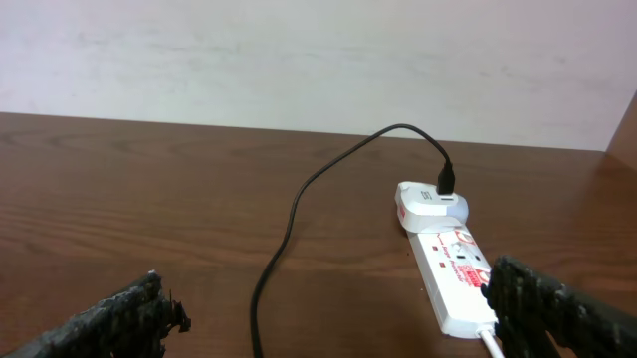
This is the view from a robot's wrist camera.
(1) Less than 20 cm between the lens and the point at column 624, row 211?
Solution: No.
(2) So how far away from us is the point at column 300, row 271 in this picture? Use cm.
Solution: I'd say 32.2 cm.
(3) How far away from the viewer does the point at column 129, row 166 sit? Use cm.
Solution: Maybe 47.6 cm.
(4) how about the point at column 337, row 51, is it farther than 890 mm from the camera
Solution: No.
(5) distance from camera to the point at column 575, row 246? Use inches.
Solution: Approximately 15.0 in.
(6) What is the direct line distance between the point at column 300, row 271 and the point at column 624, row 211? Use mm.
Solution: It's about 470 mm.
